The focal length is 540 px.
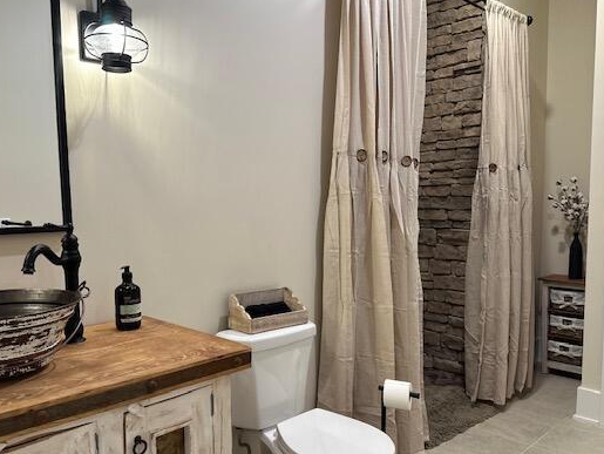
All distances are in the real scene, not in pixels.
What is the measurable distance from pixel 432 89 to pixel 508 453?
228 centimetres

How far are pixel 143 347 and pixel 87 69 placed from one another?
86cm

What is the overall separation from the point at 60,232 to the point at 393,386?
52.5 inches

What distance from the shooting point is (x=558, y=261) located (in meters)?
4.07

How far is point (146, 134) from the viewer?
1.79 m

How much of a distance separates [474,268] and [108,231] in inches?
94.0

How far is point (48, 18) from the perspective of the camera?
154 cm

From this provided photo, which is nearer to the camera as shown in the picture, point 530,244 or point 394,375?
point 394,375

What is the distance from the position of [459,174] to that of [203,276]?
2.17m

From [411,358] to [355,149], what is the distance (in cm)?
98

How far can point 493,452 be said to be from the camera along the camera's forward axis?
2.72 m

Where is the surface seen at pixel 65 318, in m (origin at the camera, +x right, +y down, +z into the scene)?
(-0.53, 0.21, 1.18)

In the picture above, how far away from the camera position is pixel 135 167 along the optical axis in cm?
177

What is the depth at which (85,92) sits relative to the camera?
1.63m

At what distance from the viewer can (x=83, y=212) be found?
164 cm

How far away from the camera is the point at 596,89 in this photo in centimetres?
307

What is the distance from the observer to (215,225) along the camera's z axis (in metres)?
2.02

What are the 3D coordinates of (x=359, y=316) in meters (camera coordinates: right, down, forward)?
(0.26, 0.40, 2.44)

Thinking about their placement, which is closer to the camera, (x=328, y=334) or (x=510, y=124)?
(x=328, y=334)

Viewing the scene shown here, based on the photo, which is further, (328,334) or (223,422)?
(328,334)

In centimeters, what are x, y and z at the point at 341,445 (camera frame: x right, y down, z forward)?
(13, 72, 177)

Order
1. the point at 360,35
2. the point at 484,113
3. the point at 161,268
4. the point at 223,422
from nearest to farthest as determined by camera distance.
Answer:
1. the point at 223,422
2. the point at 161,268
3. the point at 360,35
4. the point at 484,113

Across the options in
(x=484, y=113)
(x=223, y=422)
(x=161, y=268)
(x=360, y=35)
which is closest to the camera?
(x=223, y=422)
